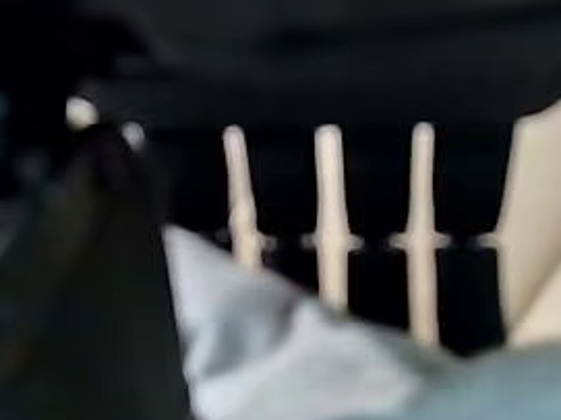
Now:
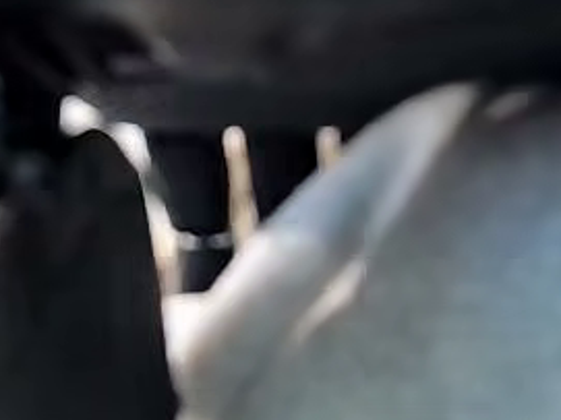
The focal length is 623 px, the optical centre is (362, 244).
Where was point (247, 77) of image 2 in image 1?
on the gripper
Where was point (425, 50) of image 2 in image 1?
on the gripper
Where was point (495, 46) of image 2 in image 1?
on the gripper
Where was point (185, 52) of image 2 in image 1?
on the gripper
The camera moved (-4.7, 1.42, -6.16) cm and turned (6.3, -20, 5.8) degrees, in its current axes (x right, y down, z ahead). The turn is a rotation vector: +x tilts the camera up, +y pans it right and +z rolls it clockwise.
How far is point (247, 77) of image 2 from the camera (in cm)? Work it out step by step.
Same point in image 1: it moves with the camera, so can't triangulate
Estimated depth ≈ 6.5 cm
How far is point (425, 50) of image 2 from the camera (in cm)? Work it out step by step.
Same point in image 1: it moves with the camera, so can't triangulate
Estimated depth ≈ 6.2 cm
